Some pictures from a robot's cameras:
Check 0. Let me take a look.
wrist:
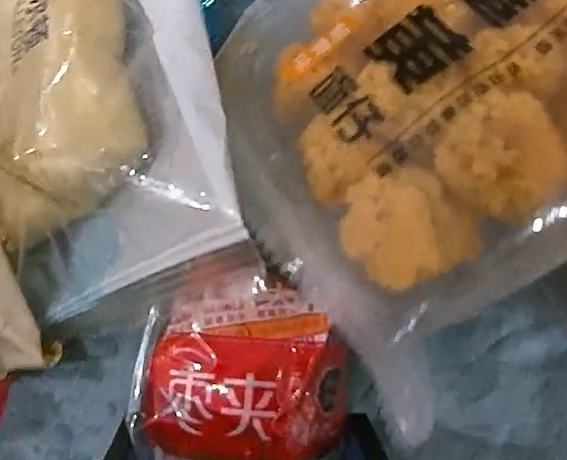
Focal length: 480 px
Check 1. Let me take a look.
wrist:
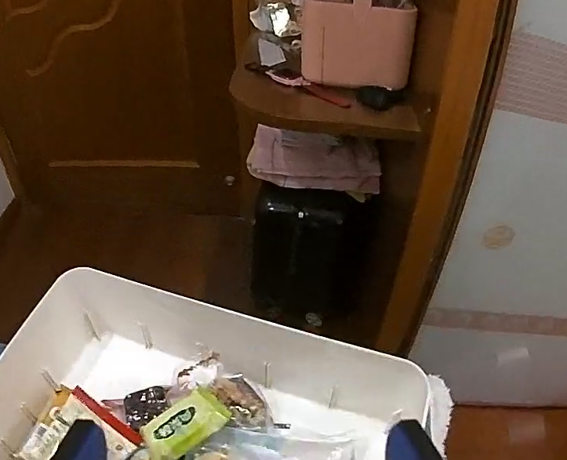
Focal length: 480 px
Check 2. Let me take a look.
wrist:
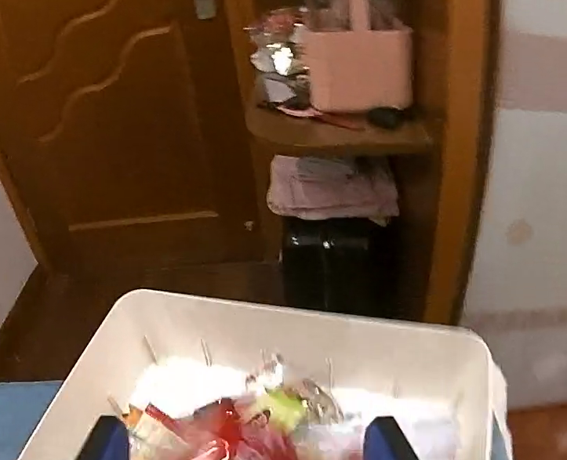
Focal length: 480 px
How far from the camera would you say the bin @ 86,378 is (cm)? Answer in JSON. {"result_cm": 35.8}
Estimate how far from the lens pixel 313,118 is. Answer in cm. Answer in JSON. {"result_cm": 82.3}
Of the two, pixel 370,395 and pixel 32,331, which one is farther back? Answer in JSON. {"result": "pixel 32,331"}
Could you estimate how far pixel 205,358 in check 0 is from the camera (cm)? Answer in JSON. {"result_cm": 8.4}
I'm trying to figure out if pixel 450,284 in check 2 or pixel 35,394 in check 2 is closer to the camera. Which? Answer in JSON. {"result": "pixel 35,394 in check 2"}
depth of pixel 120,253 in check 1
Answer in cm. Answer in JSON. {"result_cm": 147.2}
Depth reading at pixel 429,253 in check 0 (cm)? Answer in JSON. {"result_cm": 7.7}
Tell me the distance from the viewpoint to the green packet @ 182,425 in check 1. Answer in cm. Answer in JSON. {"result_cm": 33.2}
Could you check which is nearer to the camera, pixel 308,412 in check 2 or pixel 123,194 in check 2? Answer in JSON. {"result": "pixel 308,412 in check 2"}
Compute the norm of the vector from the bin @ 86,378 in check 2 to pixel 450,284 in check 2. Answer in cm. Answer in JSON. {"result_cm": 64.4}
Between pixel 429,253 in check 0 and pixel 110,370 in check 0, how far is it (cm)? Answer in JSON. {"result_cm": 11.4}
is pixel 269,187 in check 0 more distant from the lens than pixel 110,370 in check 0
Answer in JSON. {"result": false}
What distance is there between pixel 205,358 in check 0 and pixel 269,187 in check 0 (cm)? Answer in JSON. {"result_cm": 3.5}
